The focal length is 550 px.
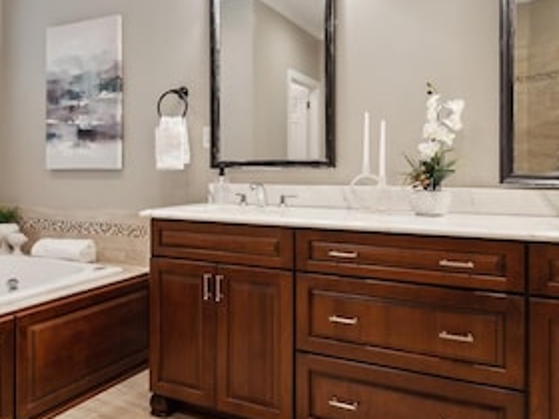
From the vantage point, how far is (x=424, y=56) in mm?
2479

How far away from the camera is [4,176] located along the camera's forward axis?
12.2 ft

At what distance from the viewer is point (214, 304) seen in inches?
92.5

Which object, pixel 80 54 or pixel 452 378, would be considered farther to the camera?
pixel 80 54

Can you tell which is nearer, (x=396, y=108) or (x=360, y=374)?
(x=360, y=374)

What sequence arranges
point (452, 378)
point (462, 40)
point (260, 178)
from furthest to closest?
point (260, 178), point (462, 40), point (452, 378)

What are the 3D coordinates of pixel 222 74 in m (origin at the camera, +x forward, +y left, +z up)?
(2.93, 0.32, 0.74)

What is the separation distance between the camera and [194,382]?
2.41 meters

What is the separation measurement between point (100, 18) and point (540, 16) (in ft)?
7.87

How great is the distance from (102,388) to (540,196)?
219 cm

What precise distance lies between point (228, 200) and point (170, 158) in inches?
15.3

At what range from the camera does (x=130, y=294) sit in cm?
295

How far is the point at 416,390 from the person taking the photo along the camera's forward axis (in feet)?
6.62

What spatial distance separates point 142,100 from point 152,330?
4.61 ft

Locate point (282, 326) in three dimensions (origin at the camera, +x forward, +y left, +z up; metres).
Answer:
(2.21, 0.00, -0.45)

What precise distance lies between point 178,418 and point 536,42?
7.17 feet

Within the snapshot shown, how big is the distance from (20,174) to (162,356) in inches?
75.9

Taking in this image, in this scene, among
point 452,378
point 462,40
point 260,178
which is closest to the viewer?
point 452,378

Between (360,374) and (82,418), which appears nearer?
(360,374)

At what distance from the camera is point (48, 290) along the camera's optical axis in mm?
2519

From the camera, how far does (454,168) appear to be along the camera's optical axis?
95.5 inches

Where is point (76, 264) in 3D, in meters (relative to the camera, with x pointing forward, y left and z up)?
(3.16, 1.19, -0.31)

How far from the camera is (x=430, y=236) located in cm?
195
